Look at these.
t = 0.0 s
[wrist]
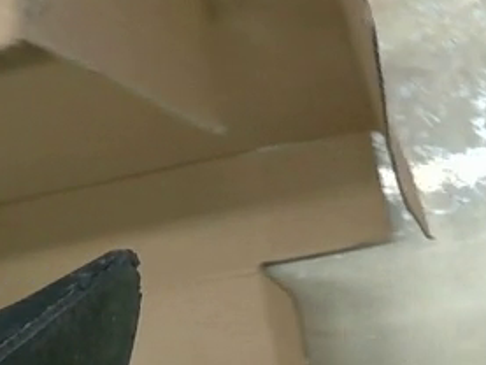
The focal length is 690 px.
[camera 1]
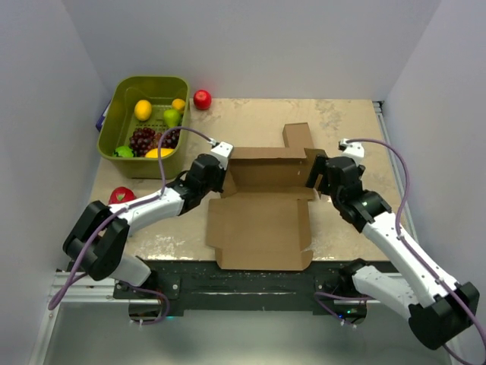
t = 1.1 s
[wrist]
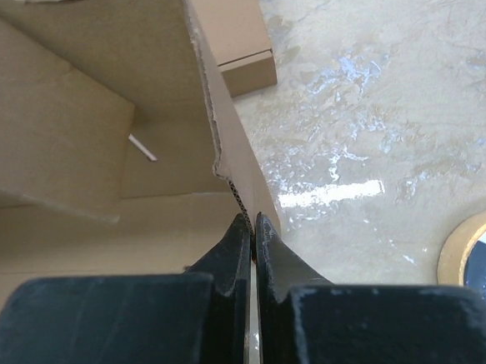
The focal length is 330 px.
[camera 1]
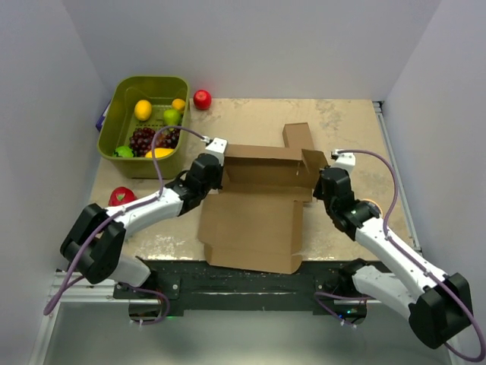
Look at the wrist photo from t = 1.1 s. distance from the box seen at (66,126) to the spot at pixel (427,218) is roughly 0.26 m
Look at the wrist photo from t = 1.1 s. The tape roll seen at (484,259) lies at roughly 0.21 m from the camera.
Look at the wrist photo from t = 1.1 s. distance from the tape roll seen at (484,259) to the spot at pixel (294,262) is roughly 0.19 m
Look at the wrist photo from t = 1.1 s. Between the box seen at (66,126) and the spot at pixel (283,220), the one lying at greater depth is the spot at pixel (283,220).
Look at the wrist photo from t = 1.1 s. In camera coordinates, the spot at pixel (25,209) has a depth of 0.32 m.
